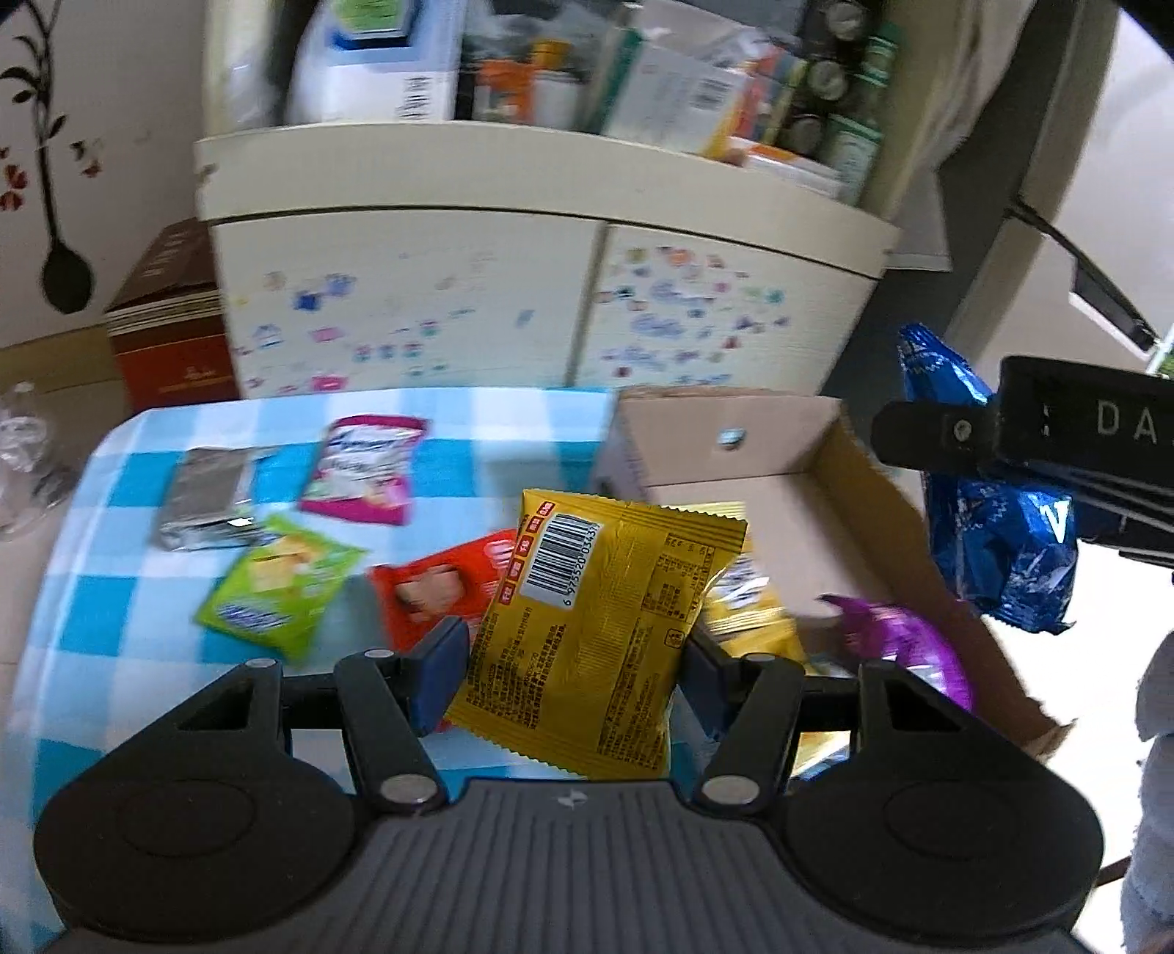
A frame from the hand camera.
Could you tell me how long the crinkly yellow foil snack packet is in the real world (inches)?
3.0 in
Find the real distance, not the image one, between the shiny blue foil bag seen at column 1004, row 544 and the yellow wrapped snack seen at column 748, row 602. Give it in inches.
7.4 in
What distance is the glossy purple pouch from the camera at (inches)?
9.6 in
